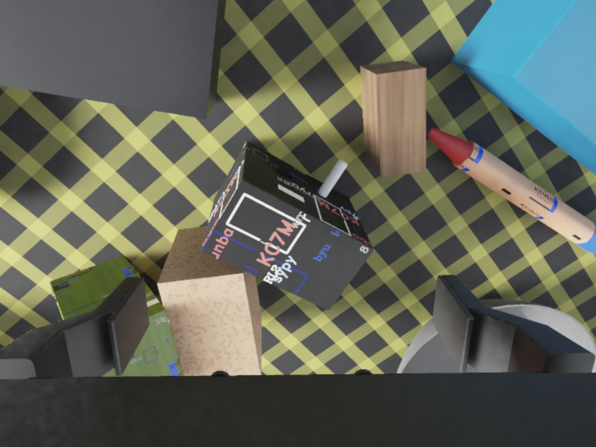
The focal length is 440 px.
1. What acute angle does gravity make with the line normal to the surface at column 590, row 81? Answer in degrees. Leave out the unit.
0
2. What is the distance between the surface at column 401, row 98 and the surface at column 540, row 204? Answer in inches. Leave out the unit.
4.6
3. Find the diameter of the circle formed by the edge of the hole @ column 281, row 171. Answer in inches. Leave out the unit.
0.6
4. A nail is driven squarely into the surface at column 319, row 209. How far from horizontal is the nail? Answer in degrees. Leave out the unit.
0
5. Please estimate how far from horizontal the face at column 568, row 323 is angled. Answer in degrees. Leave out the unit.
64
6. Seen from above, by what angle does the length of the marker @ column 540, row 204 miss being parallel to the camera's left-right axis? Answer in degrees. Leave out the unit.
32
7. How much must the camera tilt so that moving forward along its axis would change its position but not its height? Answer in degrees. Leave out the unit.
64
